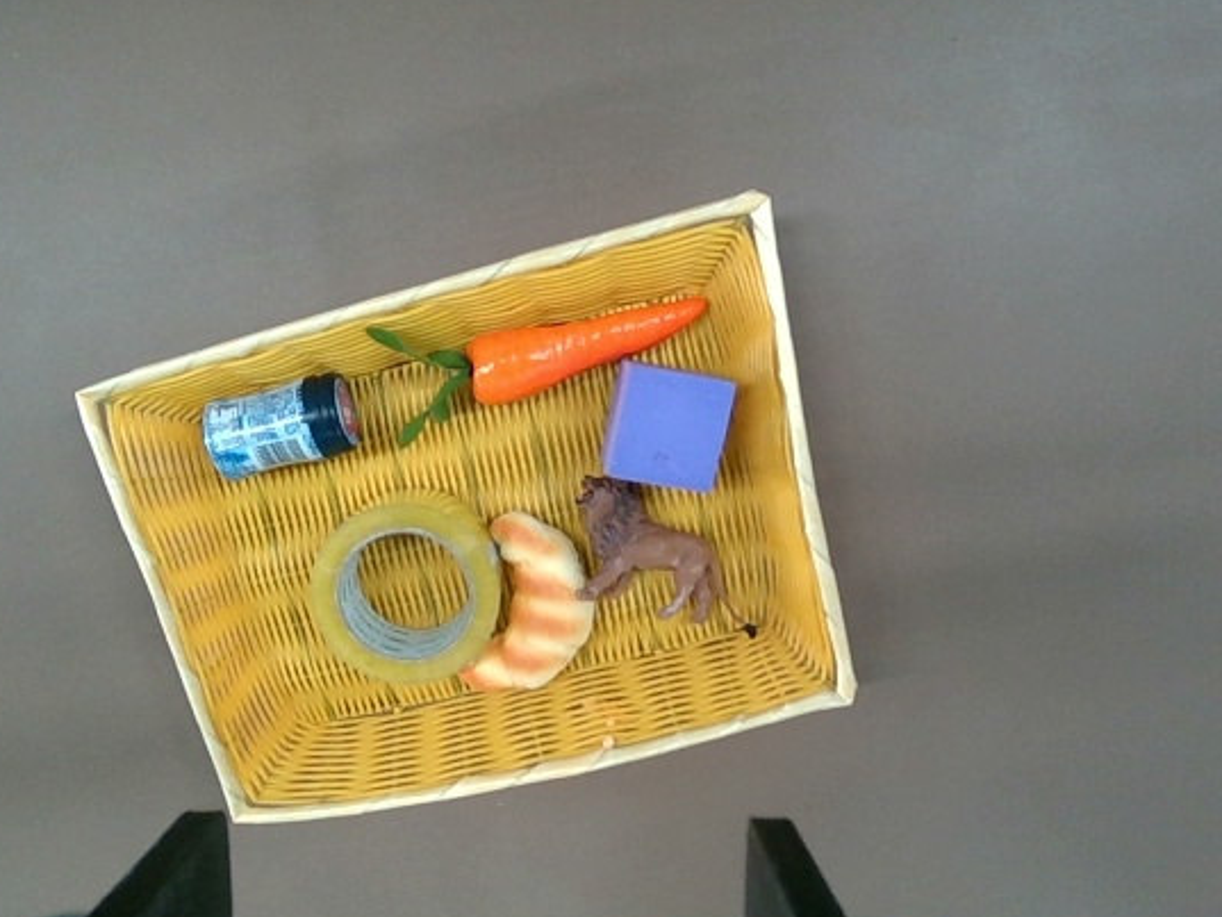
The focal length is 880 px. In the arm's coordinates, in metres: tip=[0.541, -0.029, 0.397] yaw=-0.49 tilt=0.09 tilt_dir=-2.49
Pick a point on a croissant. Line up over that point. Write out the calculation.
Croissant: at (551, 622)
Going straight down, the gripper lands at: (553, 489)
Gap right in the picture: about 0.000 m
Gap up in the picture: about -0.076 m
Picture right, in the arm's axes = (cos(yaw), sin(yaw)) = (cos(-0.49), sin(-0.49)) = (0.882, -0.471)
Picture up, in the arm's axes = (-sin(yaw), cos(yaw)) = (0.471, 0.882)
Move = gap right * picture right + gap up * picture up = 0.000 * (0.882, -0.471) + (-0.076) * (0.471, 0.882) = (-0.036, -0.067) m
Target = tip + move = (0.541, -0.029) + (-0.036, -0.067) = (0.505, -0.096) m
Length of the move = sqrt((-0.036)^2 + (-0.067)^2) = 0.076 m
Lined up to begin with (within 0.02 m)? 0.076 >= 0.02, so no
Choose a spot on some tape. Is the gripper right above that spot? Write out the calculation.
Tape: at (408, 656)
Going straight down, the gripper lands at: (553, 489)
Gap right in the picture: about -0.087 m
Gap up in the picture: about -0.095 m
Picture right, in the arm's axes = (cos(yaw), sin(yaw)) = (cos(-0.49), sin(-0.49)) = (0.882, -0.471)
Picture up, in the arm's axes = (-sin(yaw), cos(yaw)) = (0.471, 0.882)
Move = gap right * picture right + gap up * picture up = -0.087 * (0.882, -0.471) + (-0.095) * (0.471, 0.882) = (-0.121, -0.043) m
Target = tip + move = (0.541, -0.029) + (-0.121, -0.043) = (0.420, -0.072) m
Length of the move = sqrt((-0.121)^2 + (-0.043)^2) = 0.128 m
Lined up (within 0.02 m)? 0.128 >= 0.02, so no
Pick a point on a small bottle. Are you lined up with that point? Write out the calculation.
Small bottle: at (303, 422)
Going straight down, the gripper lands at: (553, 489)
Gap right in the picture: about -0.139 m
Gap up in the picture: about 0.047 m
Picture right, in the arm's axes = (cos(yaw), sin(yaw)) = (cos(-0.49), sin(-0.49)) = (0.882, -0.471)
Picture up, in the arm's axes = (-sin(yaw), cos(yaw)) = (0.471, 0.882)
Move = gap right * picture right + gap up * picture up = -0.139 * (0.882, -0.471) + 0.047 * (0.471, 0.882) = (-0.100, 0.107) m
Target = tip + move = (0.541, -0.029) + (-0.100, 0.107) = (0.441, 0.078) m
Length of the move = sqrt((-0.100)^2 + 0.107^2) = 0.146 m
Lined up (within 0.02 m)? 0.146 >= 0.02, so no
